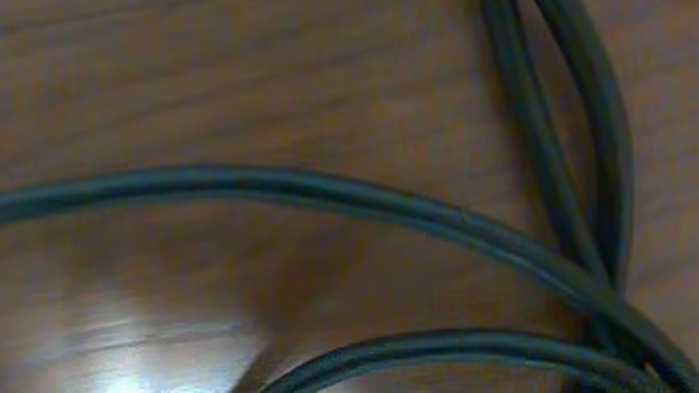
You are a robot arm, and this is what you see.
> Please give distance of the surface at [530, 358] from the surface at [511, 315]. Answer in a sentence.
The Euclidean distance from the surface at [530, 358] to the surface at [511, 315] measures 7 mm.
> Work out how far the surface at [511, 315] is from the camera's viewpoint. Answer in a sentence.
By my estimate, the surface at [511, 315] is 105 mm from the camera.
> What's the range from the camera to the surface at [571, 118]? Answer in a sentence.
The image puts the surface at [571, 118] at a depth of 103 mm.
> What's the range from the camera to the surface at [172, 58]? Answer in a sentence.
The z-distance from the camera to the surface at [172, 58] is 95 mm.
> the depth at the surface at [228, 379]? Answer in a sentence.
The surface at [228, 379] appears at a camera distance of 101 mm.
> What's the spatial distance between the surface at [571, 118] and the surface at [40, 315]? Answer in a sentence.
The surface at [571, 118] and the surface at [40, 315] are 84 mm apart.
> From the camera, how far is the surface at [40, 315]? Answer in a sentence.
Along the camera's viewing axis, the surface at [40, 315] is 97 mm out.
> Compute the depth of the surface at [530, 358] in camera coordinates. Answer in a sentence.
The surface at [530, 358] lies at roughly 102 mm from the camera.
